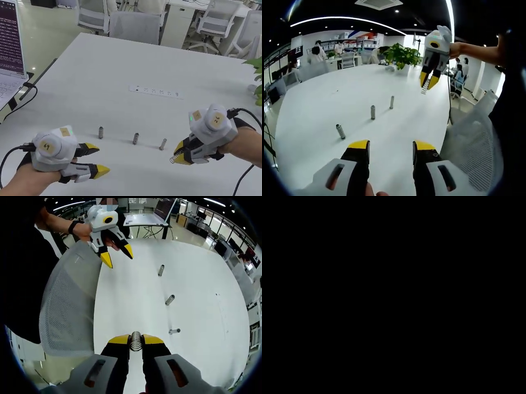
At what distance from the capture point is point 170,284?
33.0 centimetres

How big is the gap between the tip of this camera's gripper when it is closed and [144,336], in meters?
0.027

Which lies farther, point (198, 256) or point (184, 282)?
point (198, 256)

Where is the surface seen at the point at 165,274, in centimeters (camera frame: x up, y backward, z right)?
(10.2, -35.4, 13.3)

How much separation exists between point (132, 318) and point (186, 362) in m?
0.236

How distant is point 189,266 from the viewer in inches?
15.17

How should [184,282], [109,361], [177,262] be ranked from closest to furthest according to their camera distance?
[109,361]
[184,282]
[177,262]

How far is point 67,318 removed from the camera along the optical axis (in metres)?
0.224

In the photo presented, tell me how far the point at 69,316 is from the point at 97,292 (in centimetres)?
14.4

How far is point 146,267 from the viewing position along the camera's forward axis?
1.224ft

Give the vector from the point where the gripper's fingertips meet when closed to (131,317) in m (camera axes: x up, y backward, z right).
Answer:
(-0.002, -0.150, -0.016)

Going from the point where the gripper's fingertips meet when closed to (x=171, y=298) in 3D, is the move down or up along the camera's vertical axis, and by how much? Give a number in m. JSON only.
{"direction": "up", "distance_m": 0.060}

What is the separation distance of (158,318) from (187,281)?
0.766ft

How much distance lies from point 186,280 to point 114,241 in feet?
1.117

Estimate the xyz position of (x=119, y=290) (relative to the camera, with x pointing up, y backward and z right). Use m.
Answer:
(0.027, -0.320, -0.059)

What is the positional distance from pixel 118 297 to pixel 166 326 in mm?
192

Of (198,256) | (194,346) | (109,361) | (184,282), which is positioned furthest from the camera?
(198,256)

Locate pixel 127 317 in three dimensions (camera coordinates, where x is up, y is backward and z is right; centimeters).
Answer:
(-6.5, -27.5, -2.2)

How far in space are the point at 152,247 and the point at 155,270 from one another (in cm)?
20.4

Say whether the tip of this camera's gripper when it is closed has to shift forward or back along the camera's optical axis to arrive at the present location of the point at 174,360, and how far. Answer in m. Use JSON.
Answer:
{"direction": "back", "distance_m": 0.076}

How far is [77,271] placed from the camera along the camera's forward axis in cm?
29.6

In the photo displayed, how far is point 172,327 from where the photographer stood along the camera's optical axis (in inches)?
10.09

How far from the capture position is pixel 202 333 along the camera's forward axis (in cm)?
23.6

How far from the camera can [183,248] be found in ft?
1.565

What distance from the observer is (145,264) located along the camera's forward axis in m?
0.382

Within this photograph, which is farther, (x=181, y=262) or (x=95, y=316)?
(x=181, y=262)

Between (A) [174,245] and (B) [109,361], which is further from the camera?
(A) [174,245]
